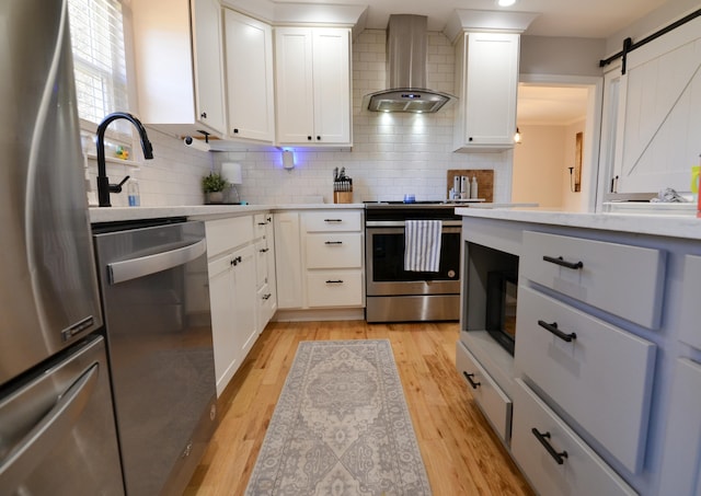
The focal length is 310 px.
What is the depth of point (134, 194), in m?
1.746
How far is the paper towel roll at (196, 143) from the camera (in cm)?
224.0
